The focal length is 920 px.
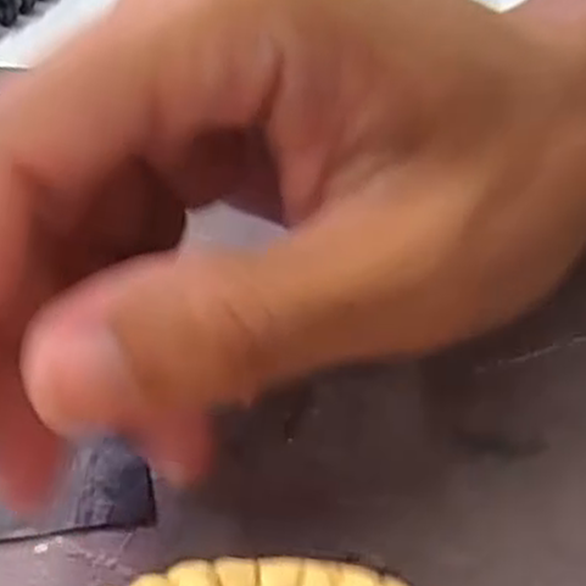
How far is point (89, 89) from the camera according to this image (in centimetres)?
11.8

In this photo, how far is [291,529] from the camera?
169 millimetres

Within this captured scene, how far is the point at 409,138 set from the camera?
136 millimetres

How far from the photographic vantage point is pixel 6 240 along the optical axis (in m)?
0.119

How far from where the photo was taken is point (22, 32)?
29.1cm

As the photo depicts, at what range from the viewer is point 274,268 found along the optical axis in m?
0.126

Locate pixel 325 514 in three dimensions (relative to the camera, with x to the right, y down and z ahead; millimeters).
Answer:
(5, 40, 172)

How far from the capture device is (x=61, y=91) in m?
0.117

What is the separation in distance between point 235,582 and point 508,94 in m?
0.084

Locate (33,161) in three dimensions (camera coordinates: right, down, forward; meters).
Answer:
(-0.034, -0.017, 0.117)

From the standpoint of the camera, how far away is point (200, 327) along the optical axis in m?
0.121

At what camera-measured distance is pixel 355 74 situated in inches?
5.14

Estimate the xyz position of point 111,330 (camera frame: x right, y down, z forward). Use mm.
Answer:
(-24, 5, 121)
